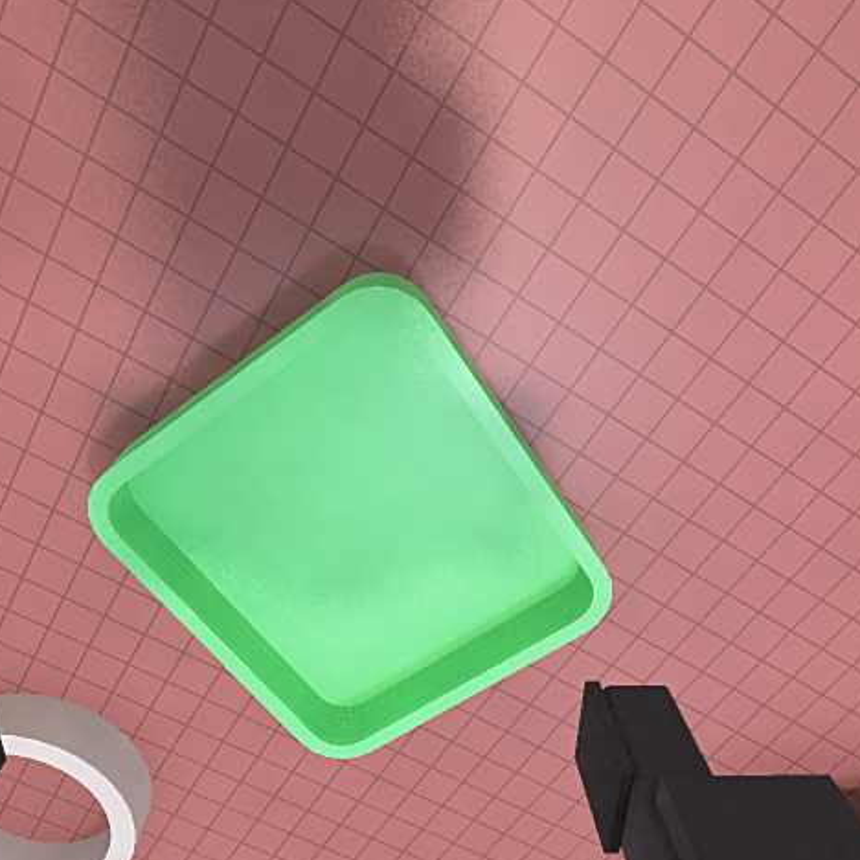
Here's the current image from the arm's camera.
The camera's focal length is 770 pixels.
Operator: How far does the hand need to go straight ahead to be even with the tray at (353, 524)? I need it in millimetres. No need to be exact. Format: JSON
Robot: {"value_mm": 158}
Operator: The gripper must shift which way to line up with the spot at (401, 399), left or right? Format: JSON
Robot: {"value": "right"}
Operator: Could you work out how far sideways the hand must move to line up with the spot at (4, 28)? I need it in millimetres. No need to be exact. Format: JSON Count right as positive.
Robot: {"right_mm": -92}
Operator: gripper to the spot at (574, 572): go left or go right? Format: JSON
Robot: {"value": "right"}
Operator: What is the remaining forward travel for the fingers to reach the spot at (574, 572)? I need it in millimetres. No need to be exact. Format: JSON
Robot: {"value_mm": 157}
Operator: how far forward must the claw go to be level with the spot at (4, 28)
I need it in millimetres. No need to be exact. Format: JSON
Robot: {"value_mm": 162}
